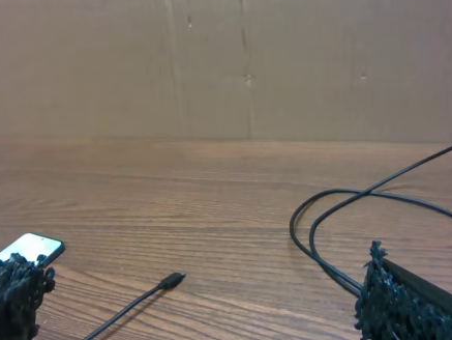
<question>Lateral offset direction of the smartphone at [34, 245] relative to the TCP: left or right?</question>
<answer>Left, as far as I can tell.</answer>
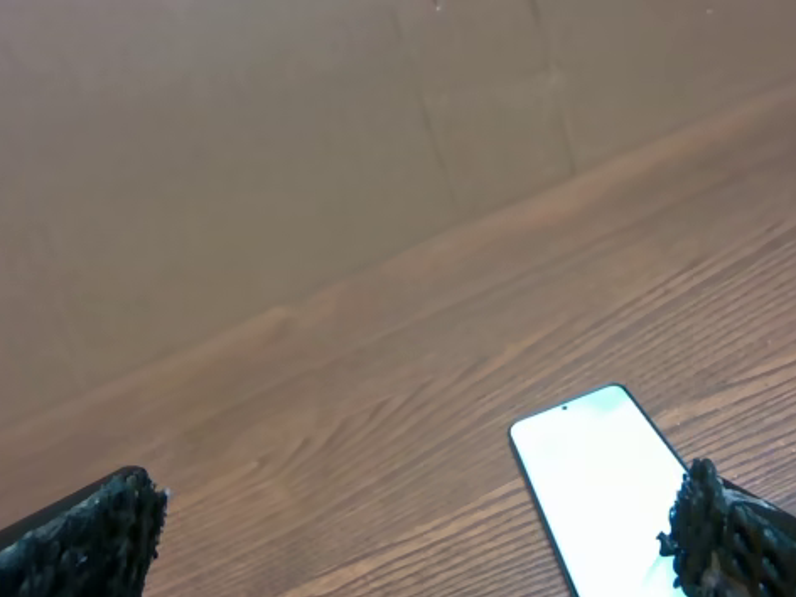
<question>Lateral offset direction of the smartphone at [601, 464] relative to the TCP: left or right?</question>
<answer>Right, as far as I can tell.</answer>
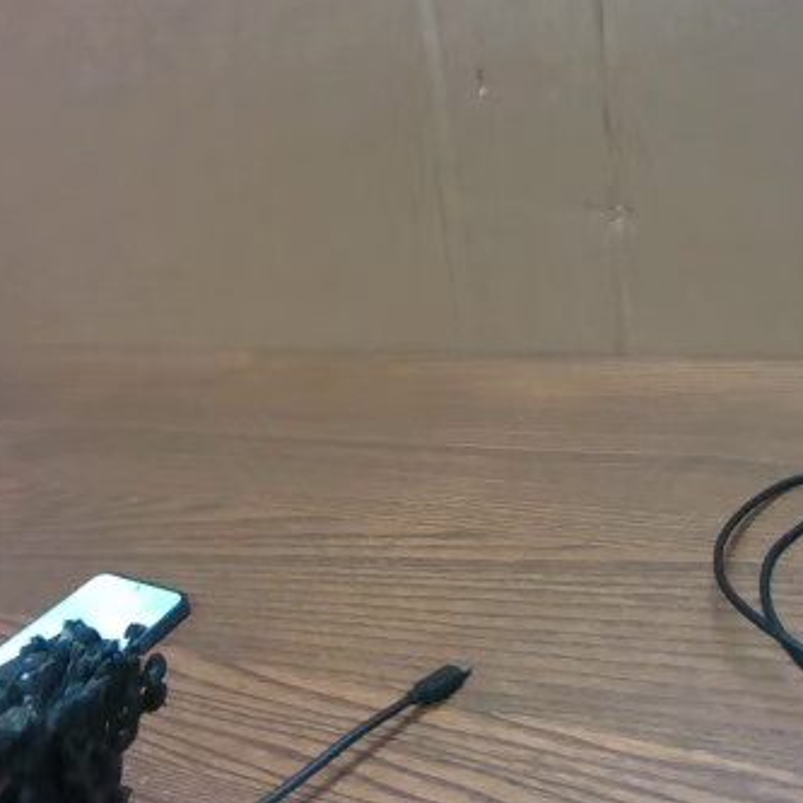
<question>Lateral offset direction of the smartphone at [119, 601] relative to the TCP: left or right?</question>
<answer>Left, as far as I can tell.</answer>
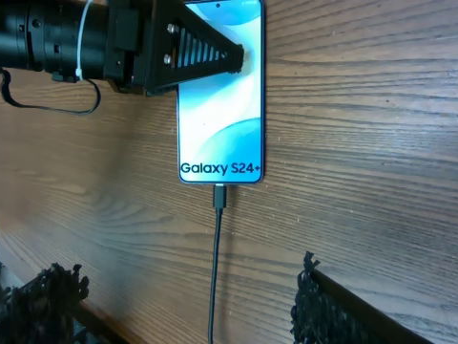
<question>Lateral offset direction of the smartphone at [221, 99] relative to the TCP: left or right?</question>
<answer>Right, as far as I can tell.</answer>
